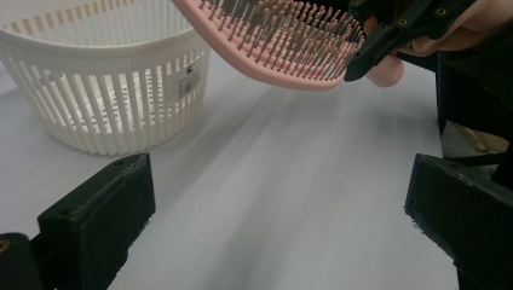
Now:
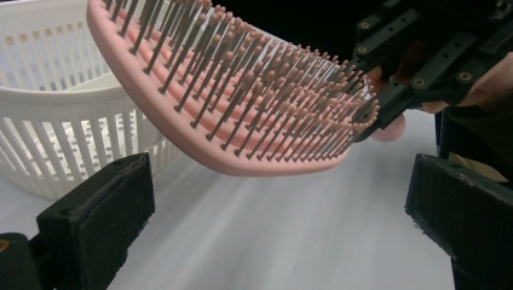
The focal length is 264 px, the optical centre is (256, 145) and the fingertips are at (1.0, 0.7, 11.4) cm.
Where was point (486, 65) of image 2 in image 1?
[462, 0]
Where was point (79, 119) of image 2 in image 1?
[117, 72]
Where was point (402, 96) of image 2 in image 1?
[389, 36]
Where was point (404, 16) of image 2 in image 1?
out of view
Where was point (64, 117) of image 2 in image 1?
[106, 71]
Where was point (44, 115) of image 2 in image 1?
[90, 68]
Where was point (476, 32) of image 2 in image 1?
out of view
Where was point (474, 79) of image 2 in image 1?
[450, 13]
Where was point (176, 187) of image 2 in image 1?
[196, 143]
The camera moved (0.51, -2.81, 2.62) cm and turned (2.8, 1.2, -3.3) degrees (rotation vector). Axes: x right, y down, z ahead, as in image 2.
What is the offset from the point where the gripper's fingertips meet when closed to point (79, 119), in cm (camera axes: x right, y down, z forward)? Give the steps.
Same point in image 1: (117, 72)
Lens distortion: small
Without the rotation = (117, 72) rotated by (-2.8, -1.2, 3.3) degrees = (116, 77)
Parallax in y = 77 − 119 = -42 px
Pixels from centre = 77 − 145 = -68 px
Depth = (focal length × move down − pixels from centre × move ahead) / parallax = (264 × (-2.81) − (-68) × 2.62) / (-42) = (-741.84 − (-178.16)) / (-42) = -563.68 / (-42) = 13.4 cm
Right of the camera = (x − centre x) × depth / focal length = (79 − 256) × 13.4 / 264 = -9.0 cm
Down from the camera = (y − centre y) × depth / focal length = (119 − 145) × 13.4 / 264 = -1.3 cm
Offset = (right, down, depth) − fingertips = (-9.0, -1.3, 13.4) − (1.0, 0.7, 11.4) = (-10.0, -2.0, 2.0) cm
If I closed now, would that point be between the fingertips? no
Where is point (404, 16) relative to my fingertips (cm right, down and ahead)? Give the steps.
Same point in image 1: out of view, so can't triangulate
Depth ≈ 17.1 cm
Right of the camera ≈ 9.7 cm
Down from the camera ≈ -8.5 cm
Offset = (right, down, depth) − fingertips = (9.7, -8.5, 17.1) − (1.0, 0.7, 11.4) = (8.7, -9.2, 5.7) cm
If I closed now, would that point be between the fingertips? no
